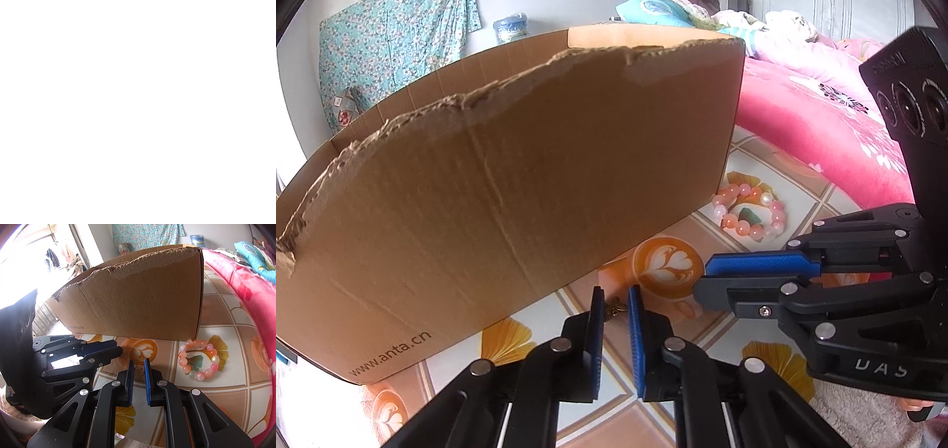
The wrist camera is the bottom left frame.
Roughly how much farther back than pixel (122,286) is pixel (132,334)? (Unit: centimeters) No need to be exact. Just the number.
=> 6
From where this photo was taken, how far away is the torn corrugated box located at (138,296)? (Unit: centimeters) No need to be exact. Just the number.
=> 10
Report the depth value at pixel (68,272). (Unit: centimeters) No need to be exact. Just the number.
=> 144
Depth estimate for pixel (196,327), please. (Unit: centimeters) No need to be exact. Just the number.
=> 11
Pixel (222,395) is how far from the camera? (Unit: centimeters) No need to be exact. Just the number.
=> 7
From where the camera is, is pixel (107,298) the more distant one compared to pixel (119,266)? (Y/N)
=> Y
